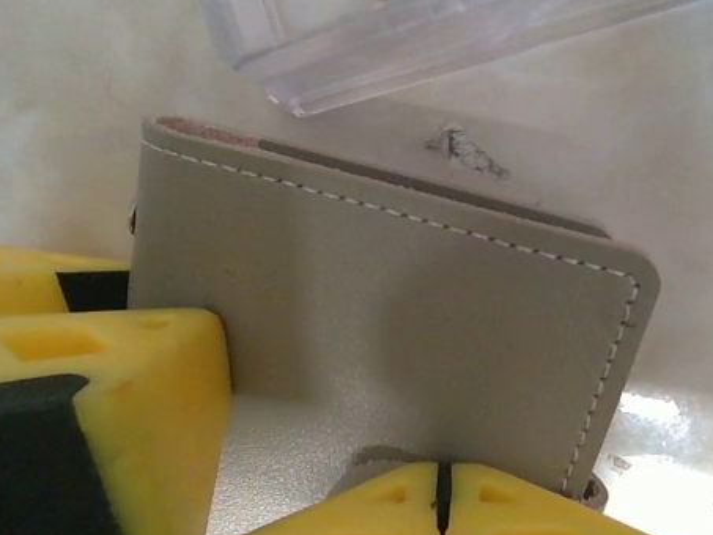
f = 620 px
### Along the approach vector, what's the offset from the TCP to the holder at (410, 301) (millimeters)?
Approx. 6 mm.

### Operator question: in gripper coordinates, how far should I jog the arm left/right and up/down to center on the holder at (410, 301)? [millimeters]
5 mm to the left, 30 mm up.

